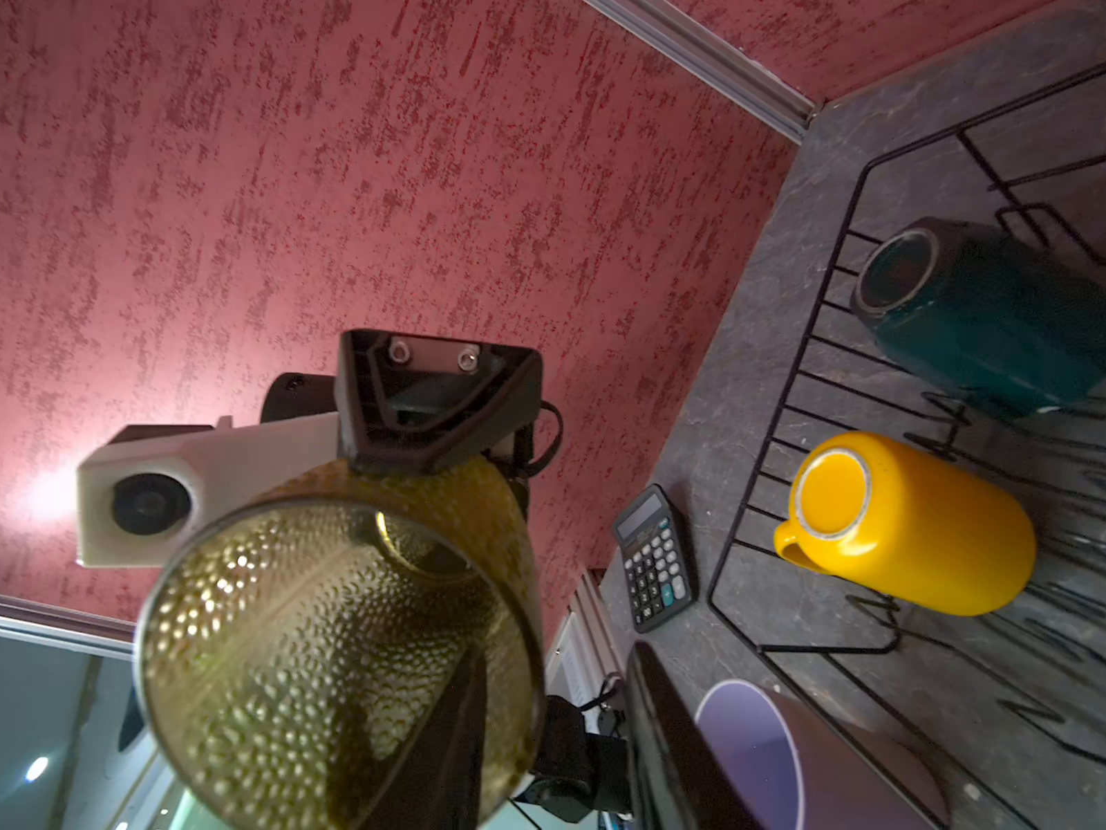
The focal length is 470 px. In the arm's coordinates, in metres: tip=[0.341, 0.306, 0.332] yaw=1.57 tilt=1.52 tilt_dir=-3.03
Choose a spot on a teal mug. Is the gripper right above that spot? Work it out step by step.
Teal mug: at (993, 317)
Where the gripper would land: right of the image
Offset right in the image ≈ 0.097 m (measured parallel to the ground, though from here the point appears left of the landing spot)
Offset up in the image ≈ 0.174 m
Image right, in the arm's axes = (cos(yaw), sin(yaw)) = (cos(1.57), sin(1.57)) = (0.001, 1.000)
Image up, in the arm's axes = (-sin(yaw), cos(yaw)) = (-1.000, 0.001)
Move = offset right * image right + offset up * image up = 0.097 * (0.001, 1.000) + 0.174 * (-1.000, 0.001) = (-0.174, 0.097) m
New position = tip + move = (0.341, 0.306) + (-0.174, 0.097) = (0.167, 0.403) m
Length of the move = sqrt((-0.174)^2 + 0.097^2) = 0.199 m
Lined up (within 0.02 m)? 0.199 >= 0.02, so no
